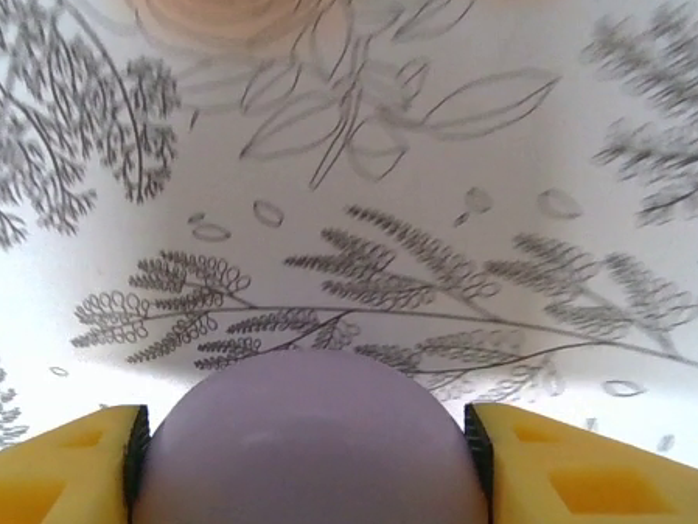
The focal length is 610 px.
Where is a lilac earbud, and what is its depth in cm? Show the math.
Pixel: (300, 464)
Opposite edges: (145, 465), (473, 465)
Span in pixels = 473 - 145 = 328 px
Actual span ≈ 4.3 cm
Distance from the camera = focal length · actual span / span in pixels = 610 · 4.3 / 328 = 8.0 cm
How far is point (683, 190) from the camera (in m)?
0.098
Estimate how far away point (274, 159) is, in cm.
9.9
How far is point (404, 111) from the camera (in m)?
0.096
